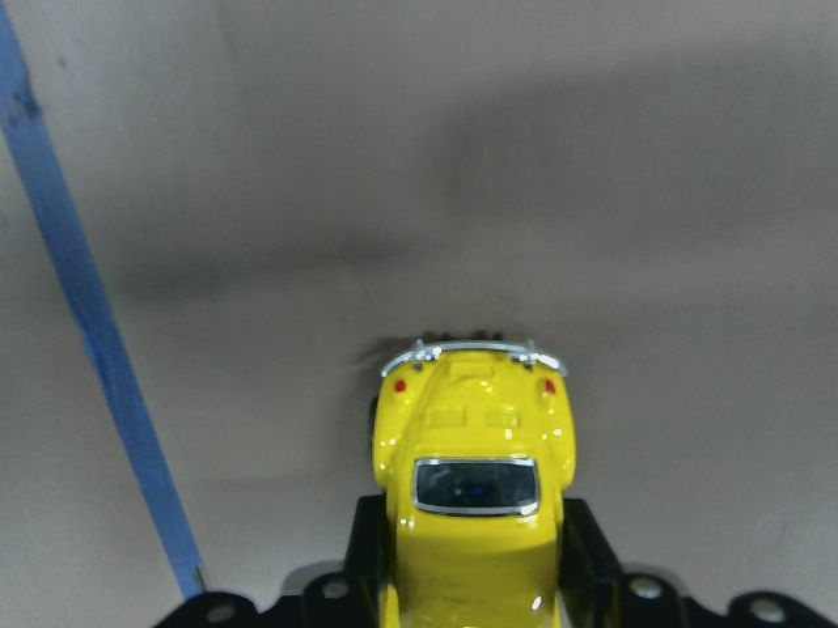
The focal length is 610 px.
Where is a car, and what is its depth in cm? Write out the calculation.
Pixel: (475, 441)
Opposite edges: (379, 484), (568, 484)
Apparent size = 568 - 379 = 189 px
Real size ≈ 4.1 cm
Depth = focal length · real size / apparent size = 610 · 4.1 / 189 = 13.2 cm
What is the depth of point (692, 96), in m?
0.119
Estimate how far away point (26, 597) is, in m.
0.190
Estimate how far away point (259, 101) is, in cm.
12.5
